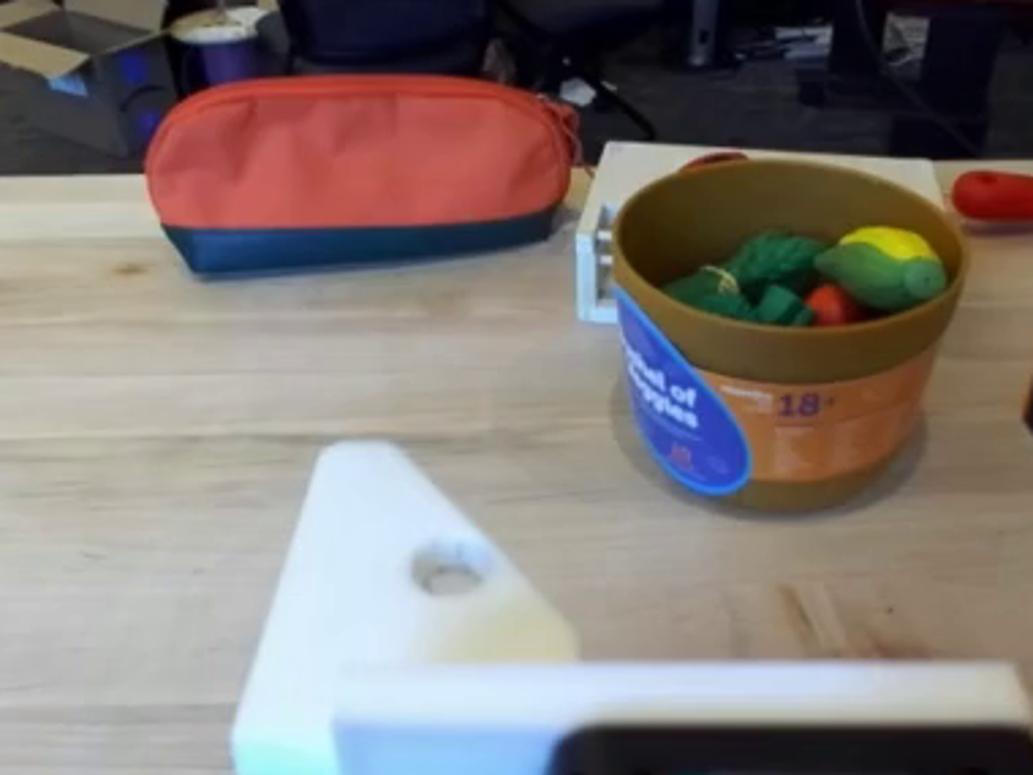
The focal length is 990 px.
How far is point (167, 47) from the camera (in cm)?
299.9
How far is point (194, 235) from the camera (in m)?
0.55
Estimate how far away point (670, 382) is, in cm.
37.8
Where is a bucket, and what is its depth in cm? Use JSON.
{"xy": [776, 406], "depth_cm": 35.8}
